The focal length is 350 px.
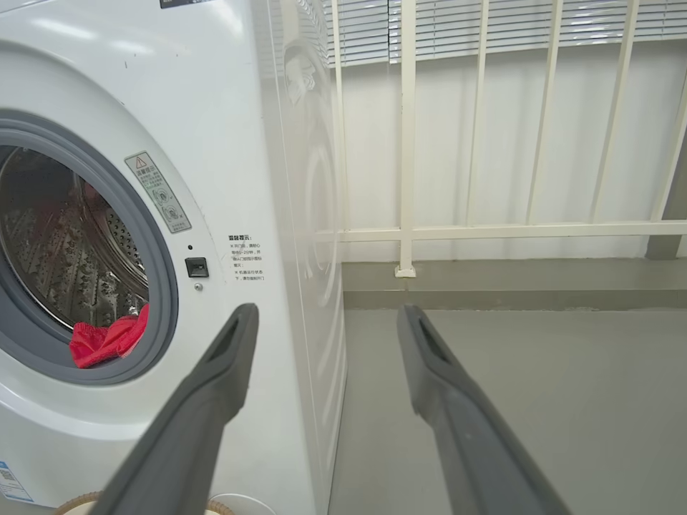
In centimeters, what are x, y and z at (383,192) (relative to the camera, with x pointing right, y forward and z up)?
(13.0, 115.4, 21.4)

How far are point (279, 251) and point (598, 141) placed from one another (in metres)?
1.179

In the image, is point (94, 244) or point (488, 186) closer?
point (94, 244)

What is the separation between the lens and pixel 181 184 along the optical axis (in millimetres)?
312

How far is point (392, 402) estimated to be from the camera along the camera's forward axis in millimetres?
751

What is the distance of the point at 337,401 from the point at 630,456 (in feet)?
1.651

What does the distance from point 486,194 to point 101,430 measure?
3.791 feet

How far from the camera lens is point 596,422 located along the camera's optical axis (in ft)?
2.222

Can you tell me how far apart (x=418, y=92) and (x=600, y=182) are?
613 millimetres

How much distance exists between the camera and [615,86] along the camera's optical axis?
3.324 feet

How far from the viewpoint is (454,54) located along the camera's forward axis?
1023 millimetres

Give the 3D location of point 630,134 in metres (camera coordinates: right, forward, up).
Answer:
(0.851, 1.073, 0.365)

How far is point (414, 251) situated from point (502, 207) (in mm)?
315

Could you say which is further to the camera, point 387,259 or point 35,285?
point 387,259

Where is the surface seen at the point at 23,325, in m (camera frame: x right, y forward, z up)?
(-0.439, 0.437, -0.095)

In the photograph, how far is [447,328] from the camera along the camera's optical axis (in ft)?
3.270

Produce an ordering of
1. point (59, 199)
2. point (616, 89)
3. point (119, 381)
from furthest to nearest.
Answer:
point (616, 89), point (59, 199), point (119, 381)

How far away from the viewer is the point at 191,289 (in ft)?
1.171

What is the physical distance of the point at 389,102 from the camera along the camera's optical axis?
3.468ft

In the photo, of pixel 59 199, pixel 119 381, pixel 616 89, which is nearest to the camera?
pixel 119 381

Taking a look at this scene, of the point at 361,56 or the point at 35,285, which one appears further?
the point at 361,56

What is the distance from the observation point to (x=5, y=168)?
0.401 metres

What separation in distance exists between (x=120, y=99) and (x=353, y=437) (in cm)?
65.0
